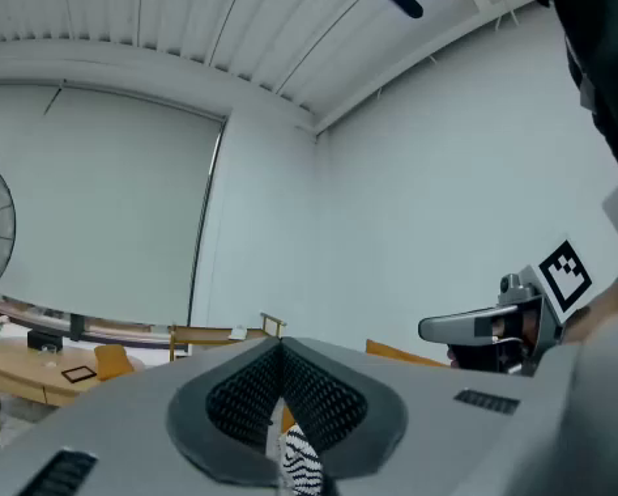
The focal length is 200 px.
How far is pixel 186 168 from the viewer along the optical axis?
4.491ft

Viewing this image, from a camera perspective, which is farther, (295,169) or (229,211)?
(295,169)

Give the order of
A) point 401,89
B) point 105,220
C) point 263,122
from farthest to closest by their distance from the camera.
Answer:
1. point 263,122
2. point 401,89
3. point 105,220

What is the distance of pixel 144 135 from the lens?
1142mm

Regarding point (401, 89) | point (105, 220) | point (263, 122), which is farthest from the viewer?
point (263, 122)

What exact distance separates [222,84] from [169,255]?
157.8cm

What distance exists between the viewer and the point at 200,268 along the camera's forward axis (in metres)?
1.26

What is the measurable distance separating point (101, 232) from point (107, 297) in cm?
47.6

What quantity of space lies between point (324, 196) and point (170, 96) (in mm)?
1770

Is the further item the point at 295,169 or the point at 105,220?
the point at 295,169

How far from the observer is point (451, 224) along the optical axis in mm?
1078

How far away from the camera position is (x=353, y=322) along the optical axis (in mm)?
1489

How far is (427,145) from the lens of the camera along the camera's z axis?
1212mm

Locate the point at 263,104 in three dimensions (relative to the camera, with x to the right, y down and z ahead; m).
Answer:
(-0.404, -1.384, 1.590)

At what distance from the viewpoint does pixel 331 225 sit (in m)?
1.83

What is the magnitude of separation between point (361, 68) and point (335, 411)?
7.122 ft

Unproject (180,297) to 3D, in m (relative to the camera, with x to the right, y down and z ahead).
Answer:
(-0.956, 0.388, 1.281)

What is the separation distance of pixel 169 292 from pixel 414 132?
7.211ft

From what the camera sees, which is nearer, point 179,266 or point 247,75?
point 179,266

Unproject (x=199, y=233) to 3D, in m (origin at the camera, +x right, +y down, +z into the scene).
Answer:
(-0.863, -0.111, 1.403)

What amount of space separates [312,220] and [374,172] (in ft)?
2.40

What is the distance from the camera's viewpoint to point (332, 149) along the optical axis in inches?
76.59

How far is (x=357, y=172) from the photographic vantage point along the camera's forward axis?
66.15 inches
